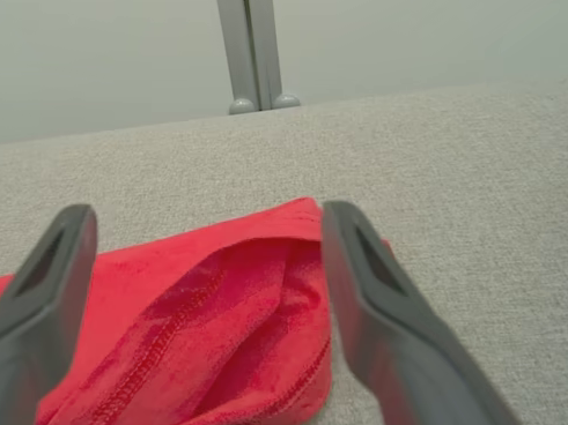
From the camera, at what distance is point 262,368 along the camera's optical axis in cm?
22.9

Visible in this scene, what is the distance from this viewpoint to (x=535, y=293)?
279 mm

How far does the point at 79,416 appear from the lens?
0.646ft

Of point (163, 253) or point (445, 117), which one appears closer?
point (163, 253)

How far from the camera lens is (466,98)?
1.550ft

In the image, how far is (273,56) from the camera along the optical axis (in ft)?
2.641

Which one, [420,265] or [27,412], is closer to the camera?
[27,412]

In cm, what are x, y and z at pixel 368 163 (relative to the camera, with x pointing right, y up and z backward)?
(5.4, 3.2, -38.6)

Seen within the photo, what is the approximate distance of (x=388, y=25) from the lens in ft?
2.572

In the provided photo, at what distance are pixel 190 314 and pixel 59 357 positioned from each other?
136 millimetres

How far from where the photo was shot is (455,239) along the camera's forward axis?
31.4 cm

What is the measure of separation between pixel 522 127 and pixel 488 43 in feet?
1.439

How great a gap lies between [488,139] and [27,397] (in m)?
0.374

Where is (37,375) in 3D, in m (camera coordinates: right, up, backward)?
(-0.036, -0.024, -0.080)

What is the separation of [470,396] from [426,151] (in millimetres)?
333

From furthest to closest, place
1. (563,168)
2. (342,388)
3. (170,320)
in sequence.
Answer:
(563,168), (342,388), (170,320)

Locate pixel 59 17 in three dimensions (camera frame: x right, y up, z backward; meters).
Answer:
(-0.319, 0.279, -0.764)

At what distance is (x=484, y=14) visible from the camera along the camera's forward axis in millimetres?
779

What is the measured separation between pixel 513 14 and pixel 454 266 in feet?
1.965

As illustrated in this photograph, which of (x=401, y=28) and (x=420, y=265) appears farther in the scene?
(x=401, y=28)

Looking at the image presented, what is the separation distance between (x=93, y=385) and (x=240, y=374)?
57 millimetres

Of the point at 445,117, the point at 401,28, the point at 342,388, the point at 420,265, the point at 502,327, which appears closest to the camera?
the point at 342,388

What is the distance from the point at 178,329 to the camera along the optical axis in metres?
0.217
